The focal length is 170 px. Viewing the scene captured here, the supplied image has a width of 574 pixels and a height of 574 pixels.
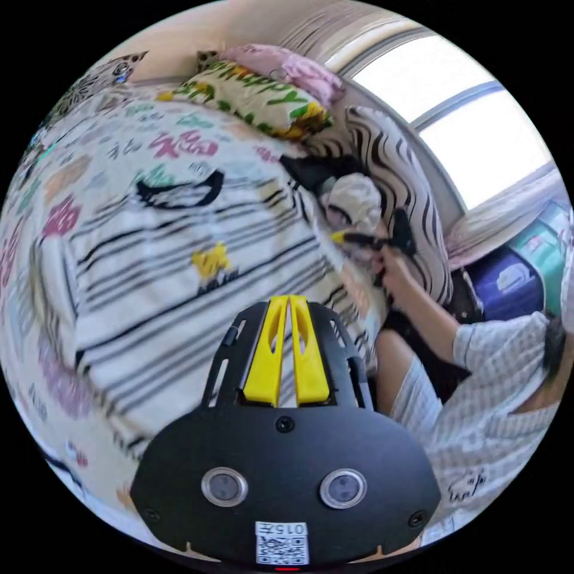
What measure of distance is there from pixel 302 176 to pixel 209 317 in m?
0.612

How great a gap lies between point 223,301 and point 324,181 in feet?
1.995

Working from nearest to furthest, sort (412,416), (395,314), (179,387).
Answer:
1. (179,387)
2. (412,416)
3. (395,314)

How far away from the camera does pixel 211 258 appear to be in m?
0.312

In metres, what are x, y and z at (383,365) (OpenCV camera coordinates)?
(0.323, 0.249, 0.495)

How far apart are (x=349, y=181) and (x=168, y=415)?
32.49 inches

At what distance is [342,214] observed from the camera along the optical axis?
0.547 m

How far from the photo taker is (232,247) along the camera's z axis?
0.344 meters

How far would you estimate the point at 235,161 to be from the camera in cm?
43.7

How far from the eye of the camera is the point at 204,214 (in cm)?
32.8

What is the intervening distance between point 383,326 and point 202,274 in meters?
0.656

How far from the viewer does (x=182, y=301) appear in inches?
10.19

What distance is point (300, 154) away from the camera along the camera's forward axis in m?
0.706

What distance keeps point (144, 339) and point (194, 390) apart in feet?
0.386

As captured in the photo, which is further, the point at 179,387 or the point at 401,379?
the point at 401,379

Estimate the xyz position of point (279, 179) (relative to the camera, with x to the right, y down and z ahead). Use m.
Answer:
(-0.037, -0.407, 0.523)

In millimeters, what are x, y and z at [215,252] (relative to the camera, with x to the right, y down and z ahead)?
(-152, -83, 319)

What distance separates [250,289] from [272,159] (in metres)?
0.575

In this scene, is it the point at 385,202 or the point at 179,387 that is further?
the point at 385,202

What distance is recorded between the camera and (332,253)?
0.529m

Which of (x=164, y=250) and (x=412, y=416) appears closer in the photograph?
(x=164, y=250)

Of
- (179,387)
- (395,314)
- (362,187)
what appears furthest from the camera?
(395,314)

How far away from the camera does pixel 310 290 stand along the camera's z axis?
0.419 meters
